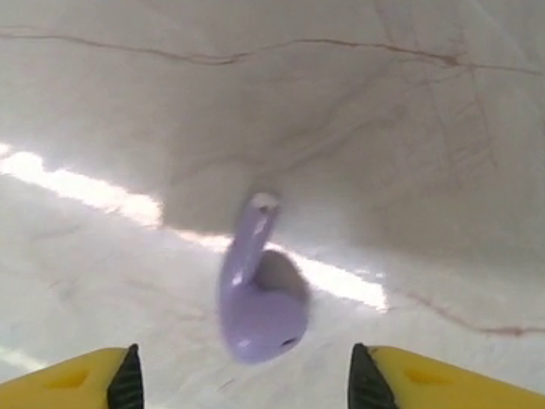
distance from camera to the point at 35,283, in mm? Roughly is fine. Leave out the unit.
126
Could you estimate how far the point at 247,348 is from the camera, in mm? Roughly is fine. Leave out the unit.
125
Tell me how far into the scene the point at 64,280 sits, measured from the camera. In mm, please. Roughly is fine. Leave out the unit.
125
What distance is the point at 107,285 from the camera at, in mm? Roughly is fine. Leave out the unit.
124
distance from camera to the point at 522,209, in mm? Roughly is fine. Leave out the unit.
108
Can you tell how far the point at 325,119 is from the camera, in mm? Roughly is fine. Leave out the unit.
104
Give an estimate of the distance between the point at 325,119 and the point at 64,280. In mm, please. Roughly is fine. Leave out the unit.
64
